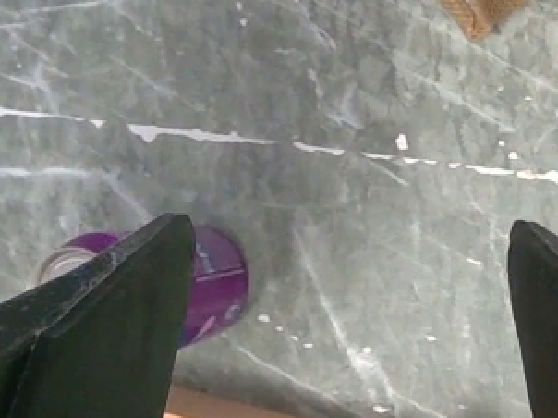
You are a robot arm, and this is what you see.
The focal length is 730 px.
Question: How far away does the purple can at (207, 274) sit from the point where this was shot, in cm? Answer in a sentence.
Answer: The purple can at (207, 274) appears at a camera distance of 38.3 centimeters.

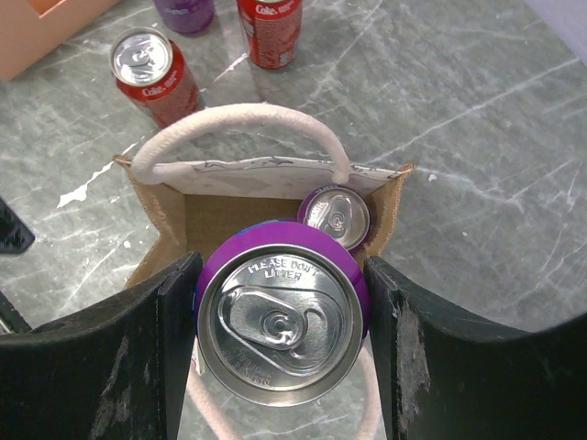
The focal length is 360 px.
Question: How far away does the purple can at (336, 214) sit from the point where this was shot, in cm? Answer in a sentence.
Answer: The purple can at (336, 214) appears at a camera distance of 30.1 centimeters.

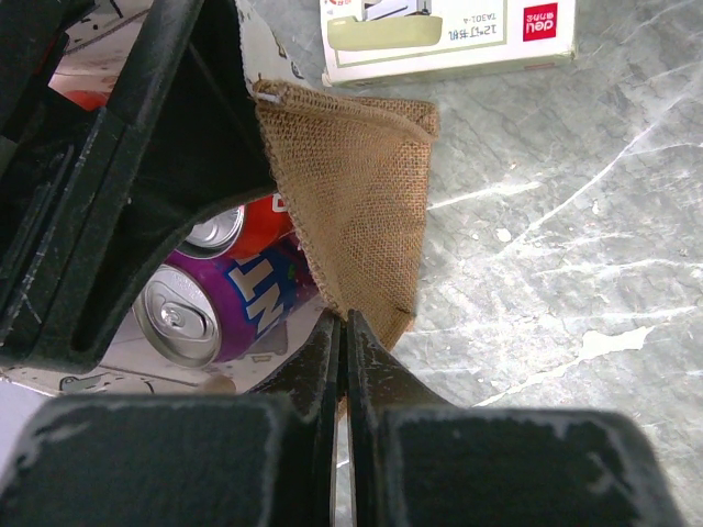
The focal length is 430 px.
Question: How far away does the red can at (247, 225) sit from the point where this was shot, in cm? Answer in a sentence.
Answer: The red can at (247, 225) appears at a camera distance of 16.8 centimeters.

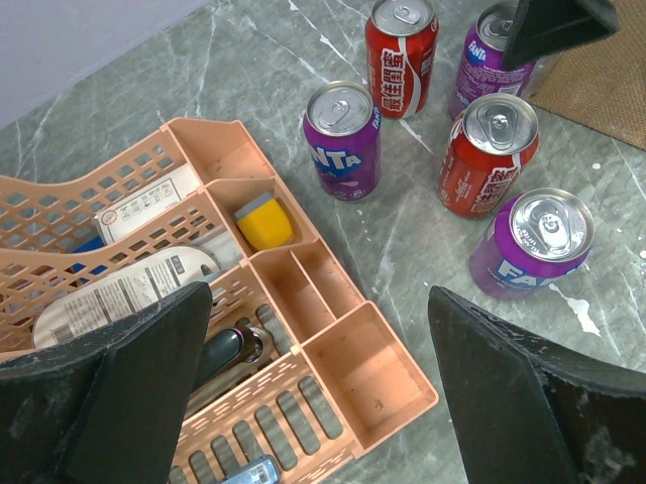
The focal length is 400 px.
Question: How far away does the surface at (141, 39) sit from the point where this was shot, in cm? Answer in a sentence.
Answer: The surface at (141, 39) appears at a camera distance of 52.9 centimeters.

